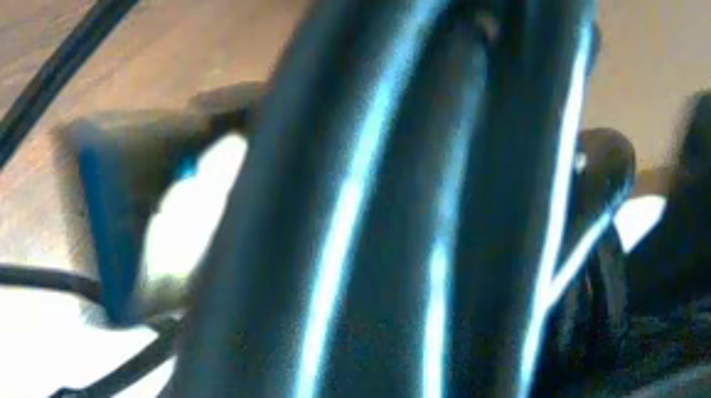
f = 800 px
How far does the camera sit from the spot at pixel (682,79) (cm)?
74.4 cm
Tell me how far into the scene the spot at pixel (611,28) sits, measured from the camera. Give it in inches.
29.2 in
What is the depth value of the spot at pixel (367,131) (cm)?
7.2 cm
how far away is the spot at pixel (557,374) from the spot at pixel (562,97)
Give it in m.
0.059 m
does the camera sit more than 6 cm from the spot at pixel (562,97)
yes
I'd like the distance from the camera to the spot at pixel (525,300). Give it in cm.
7.8 cm
